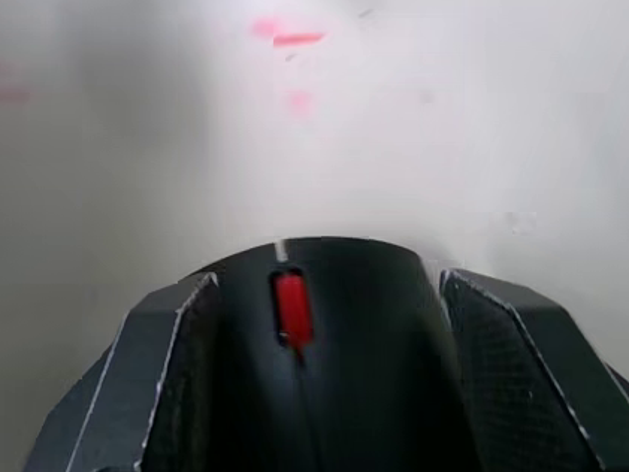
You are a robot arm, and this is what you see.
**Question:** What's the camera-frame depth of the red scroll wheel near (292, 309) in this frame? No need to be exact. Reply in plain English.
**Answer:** Roughly 96 mm.

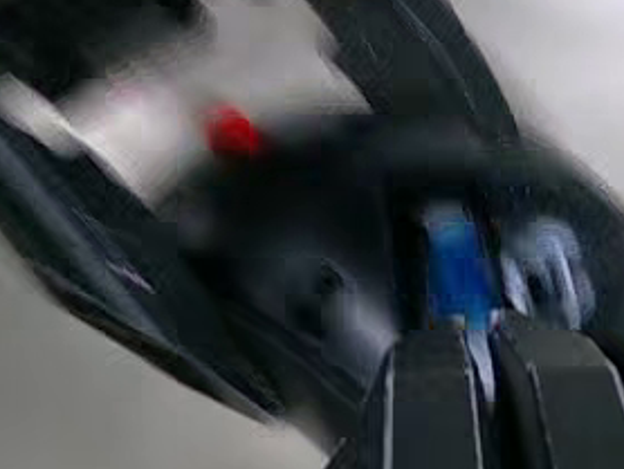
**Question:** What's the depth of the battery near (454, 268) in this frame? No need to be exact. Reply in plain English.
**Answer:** Roughly 120 mm.

